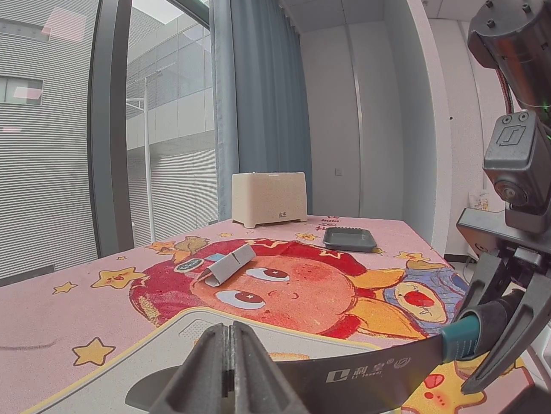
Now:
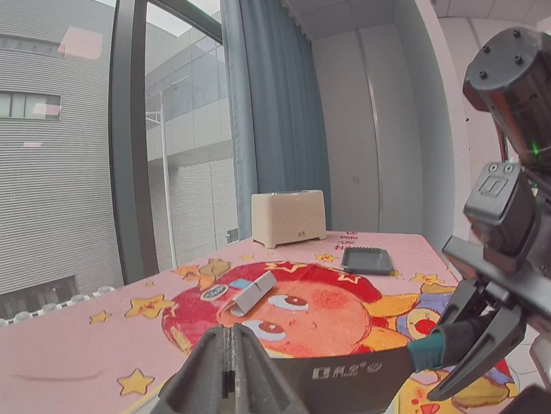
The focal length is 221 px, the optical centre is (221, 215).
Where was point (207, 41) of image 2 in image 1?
[195, 29]
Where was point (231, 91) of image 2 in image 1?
[216, 74]
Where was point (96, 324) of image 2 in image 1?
[59, 295]
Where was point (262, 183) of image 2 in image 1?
[244, 169]
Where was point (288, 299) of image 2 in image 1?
[267, 272]
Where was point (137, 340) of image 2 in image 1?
[101, 309]
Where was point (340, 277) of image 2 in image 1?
[322, 253]
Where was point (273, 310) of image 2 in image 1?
[251, 281]
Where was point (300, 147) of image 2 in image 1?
[284, 136]
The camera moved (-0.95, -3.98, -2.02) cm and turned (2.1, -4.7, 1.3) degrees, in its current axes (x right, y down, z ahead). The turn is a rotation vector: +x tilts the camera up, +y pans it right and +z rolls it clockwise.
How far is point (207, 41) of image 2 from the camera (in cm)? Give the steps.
Same point in image 1: (195, 29)
Lens distortion: too large to triangulate
Depth by eye ≈ 122.2 cm
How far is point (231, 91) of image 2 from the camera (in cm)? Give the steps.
Same point in image 1: (216, 74)
Lens distortion: too large to triangulate
Depth by eye ≈ 110.1 cm
